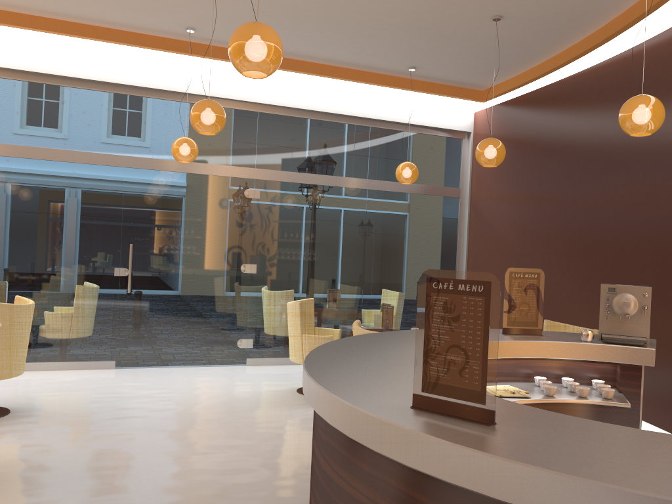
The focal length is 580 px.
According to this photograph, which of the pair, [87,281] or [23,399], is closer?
[23,399]

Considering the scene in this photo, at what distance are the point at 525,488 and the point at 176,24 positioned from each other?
637 cm

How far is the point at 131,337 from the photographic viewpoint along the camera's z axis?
7258mm

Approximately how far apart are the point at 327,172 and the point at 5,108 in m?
4.01

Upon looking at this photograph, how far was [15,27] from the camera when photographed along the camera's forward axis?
6.37 m

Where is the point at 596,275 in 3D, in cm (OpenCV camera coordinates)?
(283, 25, 633)

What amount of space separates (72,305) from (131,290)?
2.27 ft

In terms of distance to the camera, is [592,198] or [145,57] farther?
[145,57]

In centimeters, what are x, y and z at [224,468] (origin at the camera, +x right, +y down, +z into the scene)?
(-79, 153, 411)

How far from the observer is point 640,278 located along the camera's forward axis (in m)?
5.66

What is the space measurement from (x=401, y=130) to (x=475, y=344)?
23.7 feet

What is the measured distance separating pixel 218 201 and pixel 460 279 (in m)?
6.29

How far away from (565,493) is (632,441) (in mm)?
381

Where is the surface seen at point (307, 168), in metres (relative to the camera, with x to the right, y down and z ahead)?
(-0.39, -1.15, 8.03)

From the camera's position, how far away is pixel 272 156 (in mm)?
7857

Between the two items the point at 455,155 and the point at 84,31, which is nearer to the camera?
the point at 84,31

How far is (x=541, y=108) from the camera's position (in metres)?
7.40

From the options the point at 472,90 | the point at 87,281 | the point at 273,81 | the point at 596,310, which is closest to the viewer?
the point at 596,310

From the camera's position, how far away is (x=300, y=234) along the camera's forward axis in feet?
26.3

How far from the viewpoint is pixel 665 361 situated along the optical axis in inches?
208

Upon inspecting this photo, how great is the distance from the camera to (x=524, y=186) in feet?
25.1

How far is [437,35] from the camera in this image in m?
6.38

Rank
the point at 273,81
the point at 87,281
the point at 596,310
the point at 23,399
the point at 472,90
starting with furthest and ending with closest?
the point at 472,90 > the point at 273,81 > the point at 87,281 > the point at 596,310 > the point at 23,399
